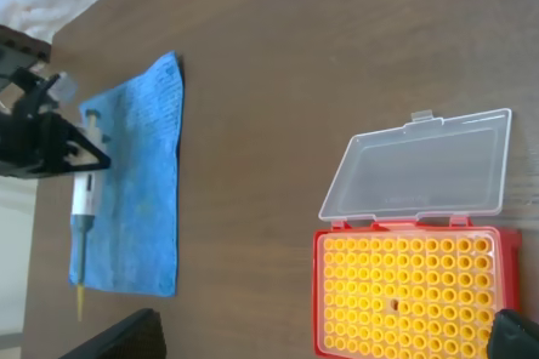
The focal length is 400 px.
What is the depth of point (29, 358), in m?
0.720
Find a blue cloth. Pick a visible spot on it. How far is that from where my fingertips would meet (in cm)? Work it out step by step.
Where the fingertips would meet: pixel (326, 334), depth: about 9.7 cm
Blue cloth: pixel (131, 237), depth: about 53.6 cm
Ahead = object depth - fingertip depth = 53.6 - 9.7 = 43.9 cm
Right of the fingertips: about -26.2 cm
Down from the fingertips: about 2.5 cm
Straight-line distance = sqrt(ahead^2 + right^2 + down^2) = sqrt(43.9^2 + (-26.2)^2 + 2.5^2) = 51.2 cm
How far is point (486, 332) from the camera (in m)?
0.205
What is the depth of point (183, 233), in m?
0.469
